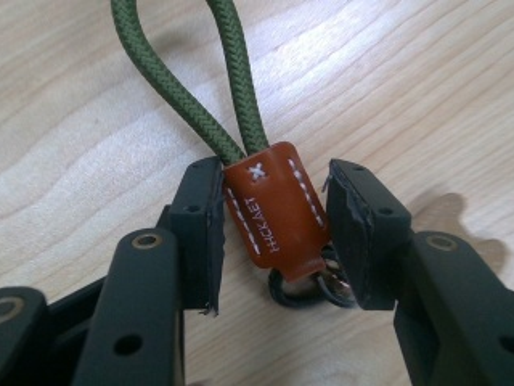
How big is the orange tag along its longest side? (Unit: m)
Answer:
0.038 m
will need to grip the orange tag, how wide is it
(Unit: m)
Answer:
0.024 m
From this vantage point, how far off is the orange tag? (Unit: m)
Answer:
0.097 m
